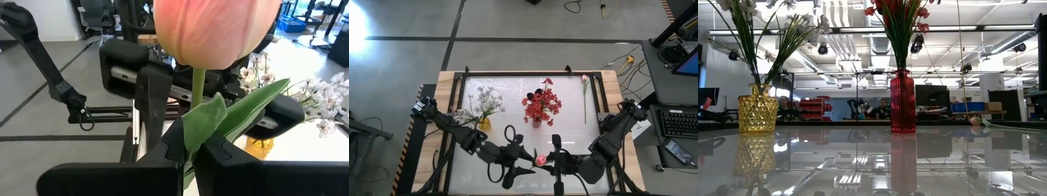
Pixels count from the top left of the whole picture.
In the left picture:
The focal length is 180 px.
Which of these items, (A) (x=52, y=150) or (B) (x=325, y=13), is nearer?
(A) (x=52, y=150)

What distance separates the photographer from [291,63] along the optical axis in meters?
3.07

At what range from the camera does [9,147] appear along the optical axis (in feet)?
5.13

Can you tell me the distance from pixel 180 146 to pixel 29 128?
226.5 cm

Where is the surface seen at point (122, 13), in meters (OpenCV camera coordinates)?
(-0.136, -0.216, 0.464)

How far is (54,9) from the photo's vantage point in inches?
145.53

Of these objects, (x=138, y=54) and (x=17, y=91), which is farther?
(x=17, y=91)

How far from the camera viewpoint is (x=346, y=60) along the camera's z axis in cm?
288.6

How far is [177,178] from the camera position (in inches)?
1.37

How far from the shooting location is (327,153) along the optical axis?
0.55m

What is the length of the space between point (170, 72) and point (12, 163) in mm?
1917

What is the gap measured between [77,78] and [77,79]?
0.126 ft

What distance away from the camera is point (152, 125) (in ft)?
0.44

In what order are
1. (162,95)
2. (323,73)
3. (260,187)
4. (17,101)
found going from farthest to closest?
(323,73)
(17,101)
(162,95)
(260,187)

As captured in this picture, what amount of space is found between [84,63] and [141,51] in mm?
3445

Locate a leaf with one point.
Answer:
(204, 122)

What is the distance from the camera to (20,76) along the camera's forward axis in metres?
2.78

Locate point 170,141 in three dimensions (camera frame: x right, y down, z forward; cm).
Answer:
(-0.1, 1.9, 7.3)
